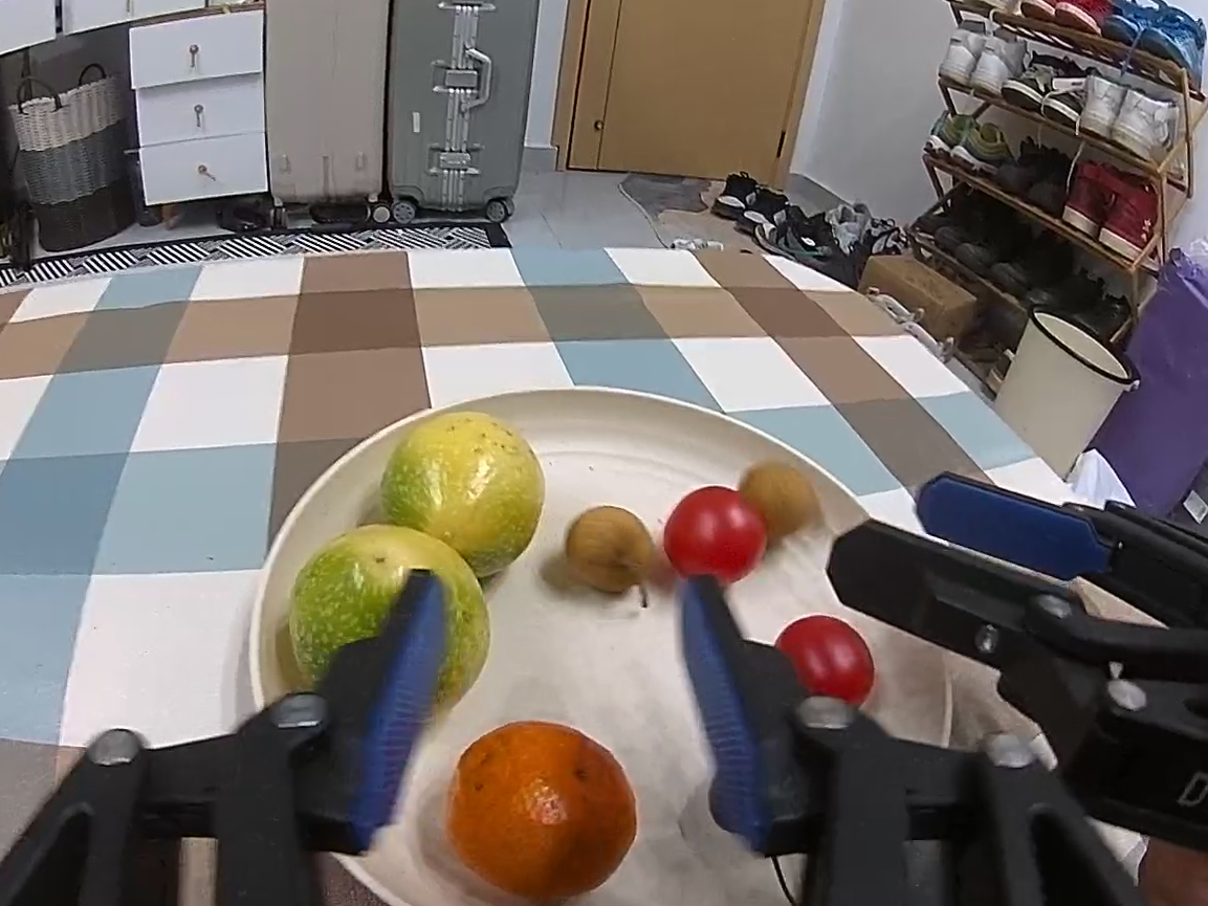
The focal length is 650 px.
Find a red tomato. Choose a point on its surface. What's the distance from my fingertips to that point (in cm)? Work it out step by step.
Where the fingertips would meet: pixel (561, 588), depth ≈ 13.1 cm
Red tomato: pixel (715, 534), depth ≈ 18.4 cm
Forward = object depth − fingertip depth = 18.4 − 13.1 = 5.3 cm
Right of the fingertips ≈ 4.5 cm
Down from the fingertips ≈ -0.1 cm
Straight-line distance = √(forward² + right² + down²) = √(5.3² + 4.5² + (-0.1)²) = 7.0 cm
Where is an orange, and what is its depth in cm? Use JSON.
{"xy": [542, 809], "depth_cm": 10.8}
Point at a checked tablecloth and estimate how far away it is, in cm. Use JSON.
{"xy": [58, 445], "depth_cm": 21.3}
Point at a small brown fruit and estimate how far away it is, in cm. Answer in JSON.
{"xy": [605, 547], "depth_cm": 18.8}
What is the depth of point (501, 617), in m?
0.18
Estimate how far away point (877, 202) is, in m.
1.83
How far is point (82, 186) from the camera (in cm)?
121.6
